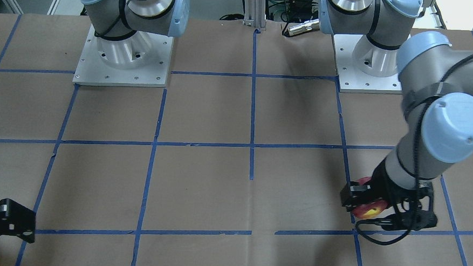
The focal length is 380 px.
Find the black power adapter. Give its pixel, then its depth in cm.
(300, 0), 223.3 cm
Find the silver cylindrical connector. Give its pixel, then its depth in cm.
(307, 26), 117.9 cm
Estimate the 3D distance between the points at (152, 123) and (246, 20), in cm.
45.4
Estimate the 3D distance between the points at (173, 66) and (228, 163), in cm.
37.2
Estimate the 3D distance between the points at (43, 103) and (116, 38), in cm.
26.2
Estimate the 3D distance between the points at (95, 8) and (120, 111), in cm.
25.2
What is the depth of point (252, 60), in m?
1.113
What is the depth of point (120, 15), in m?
0.922
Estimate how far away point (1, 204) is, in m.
0.407
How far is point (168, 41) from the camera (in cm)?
112.2
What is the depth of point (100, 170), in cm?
91.2
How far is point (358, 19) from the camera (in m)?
0.956
